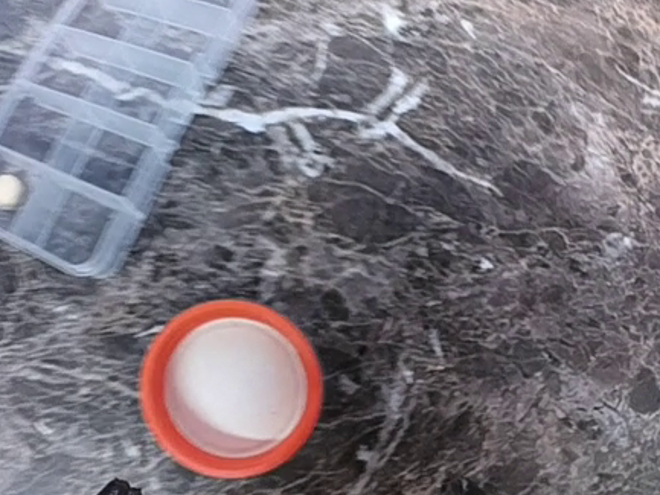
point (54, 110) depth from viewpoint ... 17 cm.
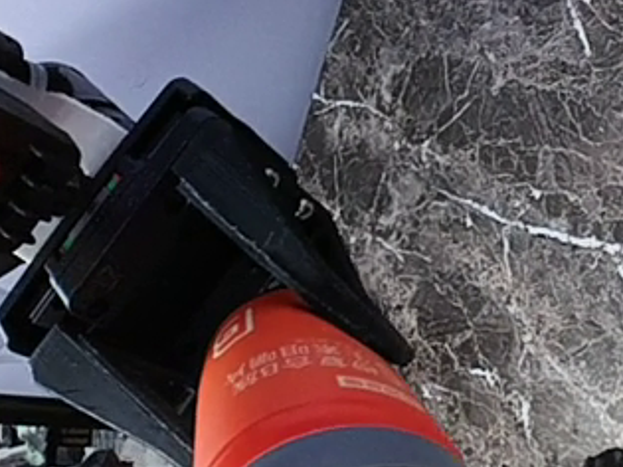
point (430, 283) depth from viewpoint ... 54 cm.
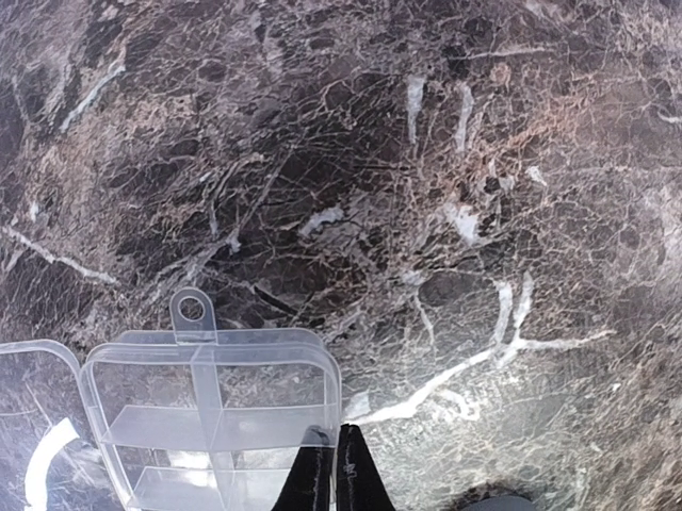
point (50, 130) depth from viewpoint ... 12 cm.
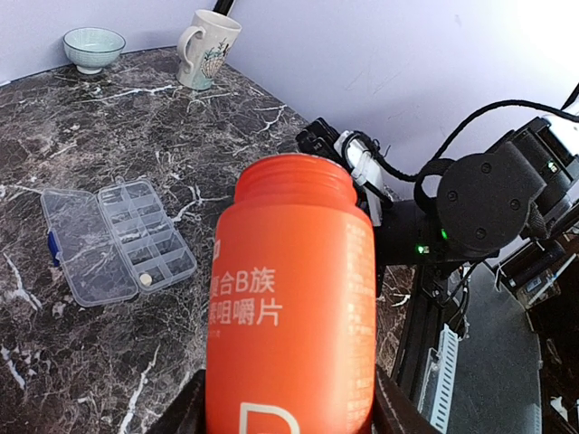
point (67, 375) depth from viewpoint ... 19 cm.
